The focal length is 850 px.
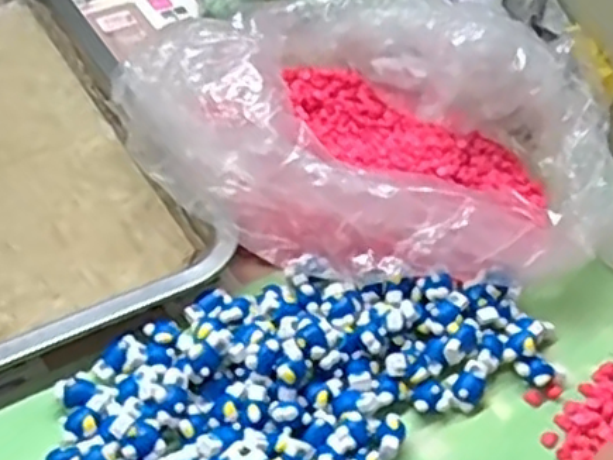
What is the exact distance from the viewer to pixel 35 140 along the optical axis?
0.483 metres

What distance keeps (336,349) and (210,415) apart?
0.059 metres

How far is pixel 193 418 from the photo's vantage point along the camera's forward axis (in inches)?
13.79

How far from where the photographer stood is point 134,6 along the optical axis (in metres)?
0.584

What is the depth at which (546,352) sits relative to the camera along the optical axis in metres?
0.392

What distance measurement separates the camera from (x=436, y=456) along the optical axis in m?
0.348

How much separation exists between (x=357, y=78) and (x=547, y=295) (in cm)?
17.5

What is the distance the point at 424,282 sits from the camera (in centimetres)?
39.1

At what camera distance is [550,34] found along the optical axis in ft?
1.547

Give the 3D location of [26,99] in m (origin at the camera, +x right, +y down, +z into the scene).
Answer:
(-0.162, -0.075, 0.507)

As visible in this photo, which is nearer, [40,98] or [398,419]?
[398,419]

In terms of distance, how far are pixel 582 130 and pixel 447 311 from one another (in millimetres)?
127

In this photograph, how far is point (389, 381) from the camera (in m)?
0.361

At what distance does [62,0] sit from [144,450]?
1.076 ft

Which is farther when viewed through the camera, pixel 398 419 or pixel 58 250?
pixel 58 250

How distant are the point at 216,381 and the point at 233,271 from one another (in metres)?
0.074

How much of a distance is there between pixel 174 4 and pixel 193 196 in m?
0.206

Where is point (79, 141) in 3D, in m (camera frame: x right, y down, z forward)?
(-0.125, -0.049, 0.483)

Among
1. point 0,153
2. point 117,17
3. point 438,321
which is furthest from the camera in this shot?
point 117,17

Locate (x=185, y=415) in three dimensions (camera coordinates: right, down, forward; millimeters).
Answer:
(-49, 74, 343)

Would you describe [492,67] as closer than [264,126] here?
No

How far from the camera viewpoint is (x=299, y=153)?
376mm

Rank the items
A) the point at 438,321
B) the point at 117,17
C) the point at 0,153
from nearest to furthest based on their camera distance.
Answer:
the point at 438,321
the point at 0,153
the point at 117,17
